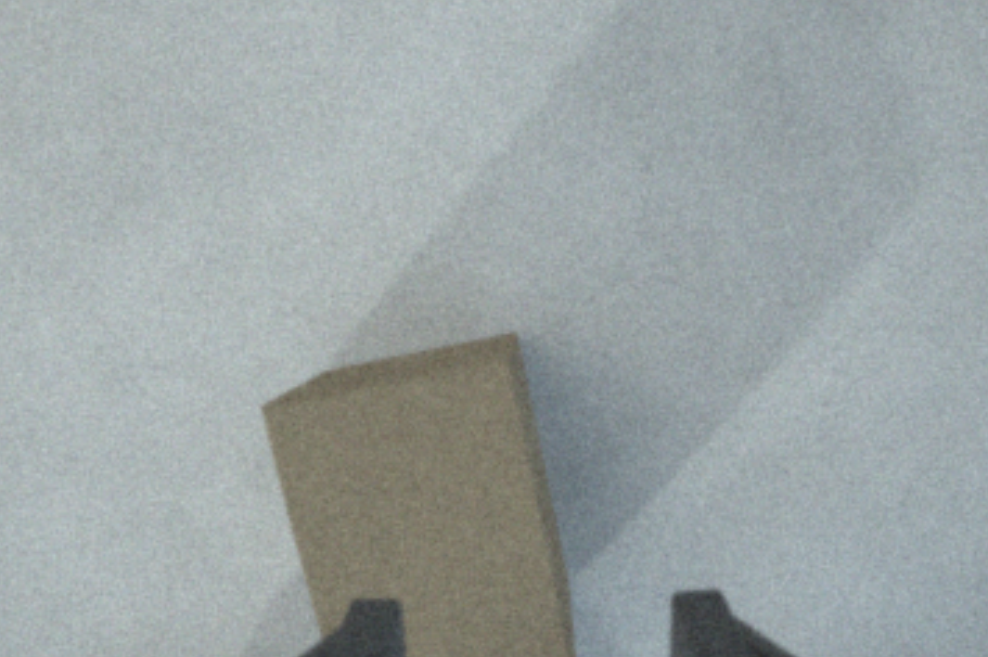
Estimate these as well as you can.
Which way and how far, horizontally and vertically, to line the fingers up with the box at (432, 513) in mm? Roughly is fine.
In the wrist camera view, aligning the jaws with the box takes a move of 18 mm left and 4 mm up.
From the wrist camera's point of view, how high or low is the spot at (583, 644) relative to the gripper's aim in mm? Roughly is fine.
In the eye-in-hand camera, the up/down gap between the gripper's aim and the spot at (583, 644) is 47 mm down.
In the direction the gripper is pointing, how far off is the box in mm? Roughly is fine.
Measured along the approach axis, the fingertips are short of the box by 42 mm.
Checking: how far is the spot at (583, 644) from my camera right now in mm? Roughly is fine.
Looking through the camera, the spot at (583, 644) is about 204 mm away.
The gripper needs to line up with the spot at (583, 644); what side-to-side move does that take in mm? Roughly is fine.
In the left-right direction, the spot at (583, 644) is displaced from the claw by 12 mm right.
